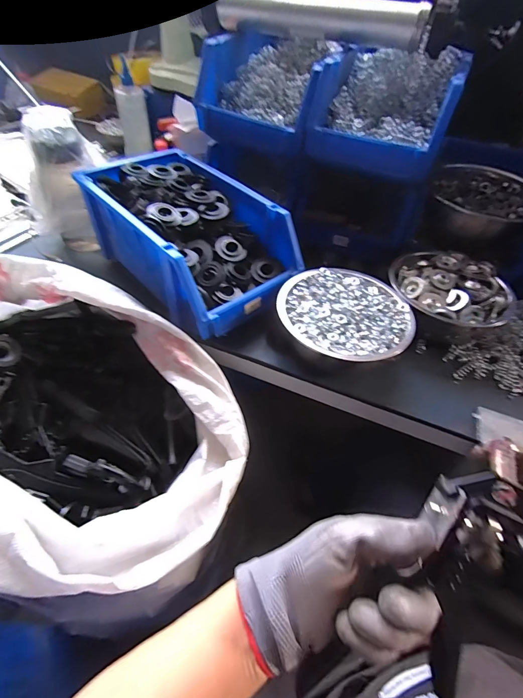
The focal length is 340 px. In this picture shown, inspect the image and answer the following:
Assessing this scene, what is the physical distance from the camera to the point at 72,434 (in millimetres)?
487

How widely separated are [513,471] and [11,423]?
0.636 meters

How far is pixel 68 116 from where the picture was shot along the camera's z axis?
528 mm

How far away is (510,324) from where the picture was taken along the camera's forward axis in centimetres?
55.9

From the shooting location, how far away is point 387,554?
20.4 centimetres

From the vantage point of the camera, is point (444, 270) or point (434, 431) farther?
point (444, 270)

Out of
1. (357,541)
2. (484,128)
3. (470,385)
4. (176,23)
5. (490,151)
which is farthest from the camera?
(484,128)

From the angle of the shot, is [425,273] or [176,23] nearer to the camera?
[425,273]

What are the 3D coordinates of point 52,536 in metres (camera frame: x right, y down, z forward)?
(-0.191, 0.171, 0.312)

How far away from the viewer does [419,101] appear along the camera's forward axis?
1.817ft

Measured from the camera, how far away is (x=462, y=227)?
0.593 metres

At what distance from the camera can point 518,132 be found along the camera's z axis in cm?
83.8

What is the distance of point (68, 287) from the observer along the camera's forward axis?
17.82 inches

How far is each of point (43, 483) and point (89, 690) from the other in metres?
0.251

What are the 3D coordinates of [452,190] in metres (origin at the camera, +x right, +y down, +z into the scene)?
(0.337, -0.279, 0.601)

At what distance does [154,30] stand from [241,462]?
3.506 ft

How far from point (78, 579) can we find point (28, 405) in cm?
28.4

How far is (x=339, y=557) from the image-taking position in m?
0.213

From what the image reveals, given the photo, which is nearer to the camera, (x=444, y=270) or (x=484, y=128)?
(x=444, y=270)

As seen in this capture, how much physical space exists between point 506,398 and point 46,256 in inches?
31.59

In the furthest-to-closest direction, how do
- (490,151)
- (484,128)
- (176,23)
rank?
(484,128) → (176,23) → (490,151)

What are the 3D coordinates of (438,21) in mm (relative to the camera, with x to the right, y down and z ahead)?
(265, -490, 511)

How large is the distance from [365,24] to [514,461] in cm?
65.9
